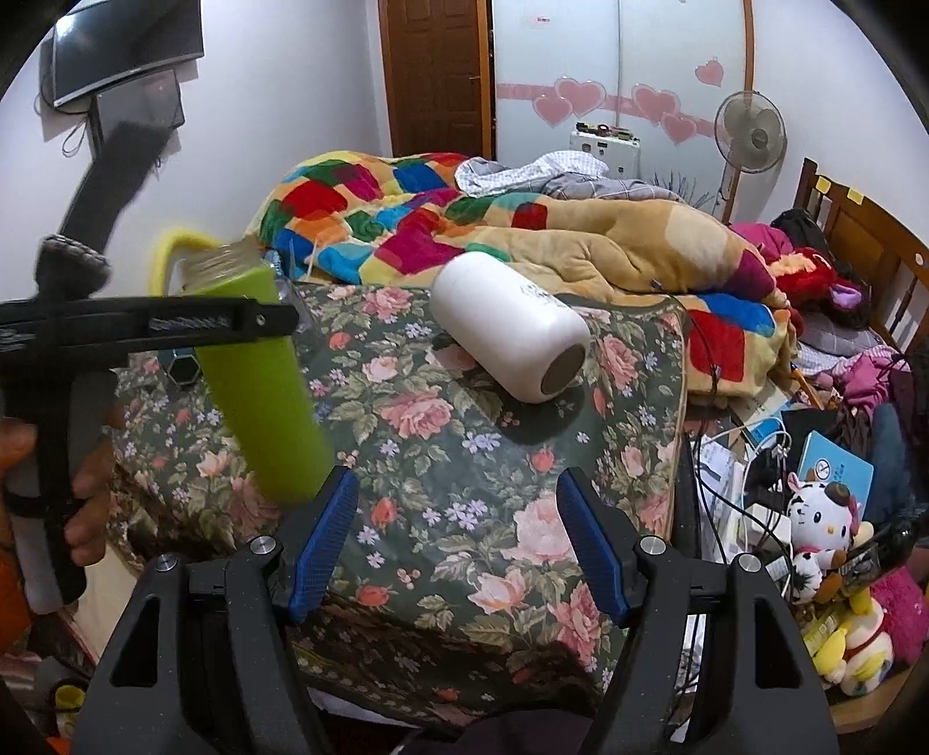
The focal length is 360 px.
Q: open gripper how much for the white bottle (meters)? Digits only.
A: 0.080
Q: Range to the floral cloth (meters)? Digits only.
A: 0.265
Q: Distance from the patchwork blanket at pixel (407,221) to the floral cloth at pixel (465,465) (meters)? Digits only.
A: 0.626
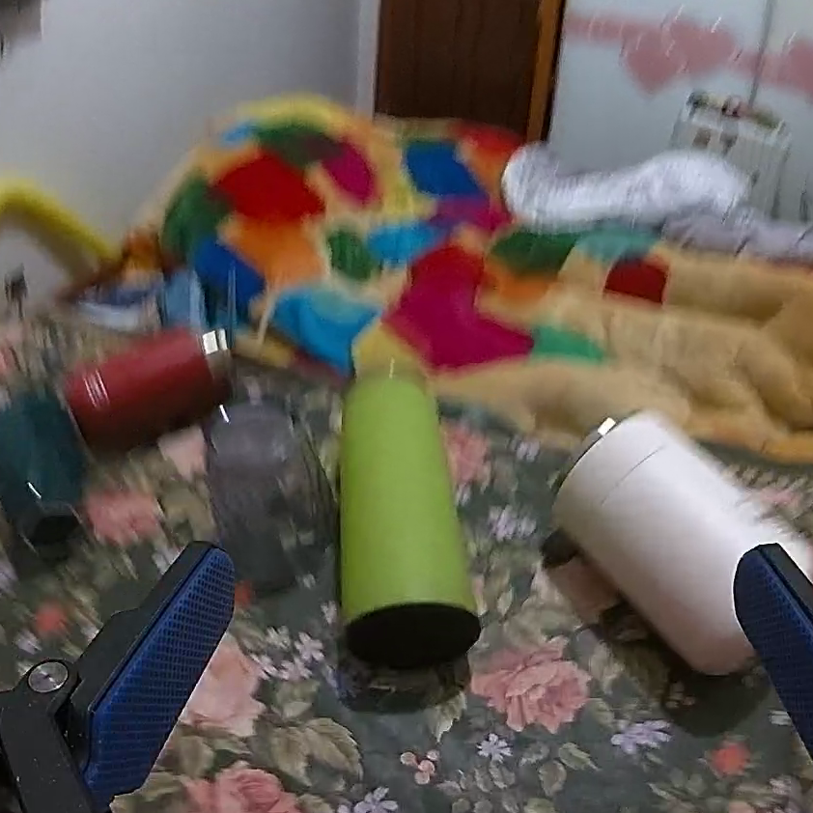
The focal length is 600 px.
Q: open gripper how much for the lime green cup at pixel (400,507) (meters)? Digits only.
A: 0.061
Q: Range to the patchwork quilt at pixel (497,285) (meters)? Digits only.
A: 0.756
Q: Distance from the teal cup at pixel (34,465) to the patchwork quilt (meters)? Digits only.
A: 0.583
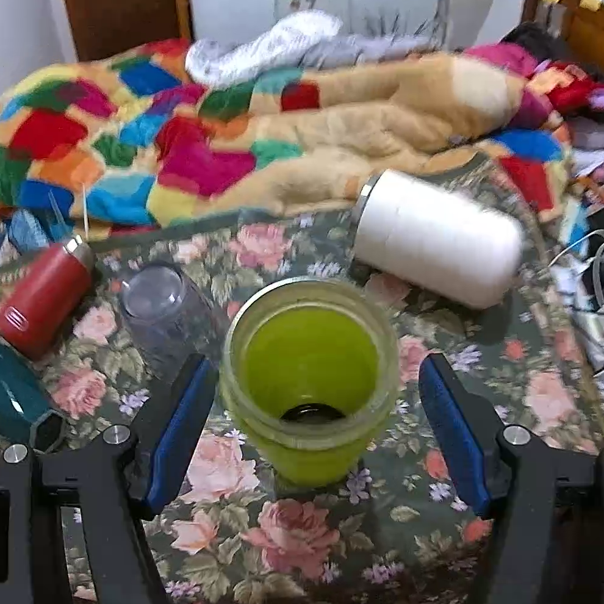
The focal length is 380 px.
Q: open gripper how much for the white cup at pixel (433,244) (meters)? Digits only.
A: 0.084
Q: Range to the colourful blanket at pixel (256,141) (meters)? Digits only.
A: 0.636
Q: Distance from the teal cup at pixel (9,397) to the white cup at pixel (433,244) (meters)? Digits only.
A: 0.352
